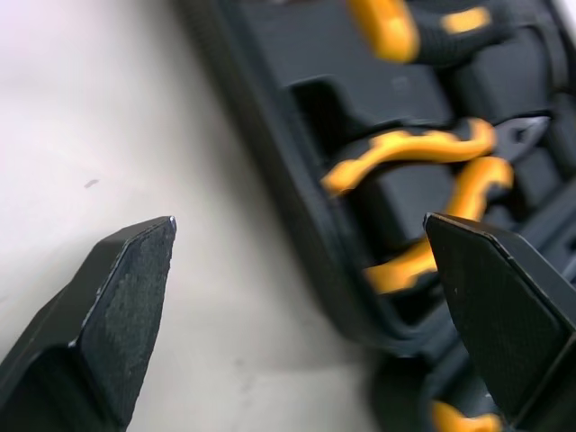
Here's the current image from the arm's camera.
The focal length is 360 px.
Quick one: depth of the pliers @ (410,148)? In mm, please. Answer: 124 millimeters or so.
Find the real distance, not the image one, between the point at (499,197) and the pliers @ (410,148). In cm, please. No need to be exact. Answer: Around 5 centimeters.
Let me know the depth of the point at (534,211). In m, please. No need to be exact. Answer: The point at (534,211) sits about 0.15 meters away.
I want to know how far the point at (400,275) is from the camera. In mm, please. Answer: Maybe 109 millimeters.
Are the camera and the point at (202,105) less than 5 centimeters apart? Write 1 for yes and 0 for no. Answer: 0
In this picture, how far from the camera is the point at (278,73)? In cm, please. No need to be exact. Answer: Somewhere near 11 centimeters.
